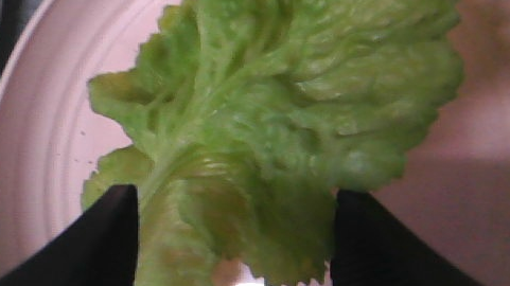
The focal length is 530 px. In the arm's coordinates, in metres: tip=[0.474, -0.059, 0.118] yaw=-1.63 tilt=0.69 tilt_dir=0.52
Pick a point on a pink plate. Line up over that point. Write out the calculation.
Pink plate: pixel (487, 190)
Where the gripper would land: (286, 221)
Offset right in the picture ≈ 0.053 m
Offset up in the picture ≈ 0.010 m
Picture right, in the arm's axes = (cos(yaw), sin(yaw)) = (cos(-1.63), sin(-1.63)) = (-0.059, -0.998)
Picture up, in the arm's axes = (-sin(yaw), cos(yaw)) = (0.998, -0.059)
Move = offset right * picture right + offset up * picture up = 0.053 * (-0.059, -0.998) + 0.010 * (0.998, -0.059) = (0.007, -0.053) m
Target = tip + move = (0.474, -0.059) + (0.007, -0.053) = (0.481, -0.112) m
Distance to move = sqrt(0.007^2 + (-0.053)^2) = 0.053 m
Lined up before the move (within 0.02 m)? 0.053 >= 0.02, so no
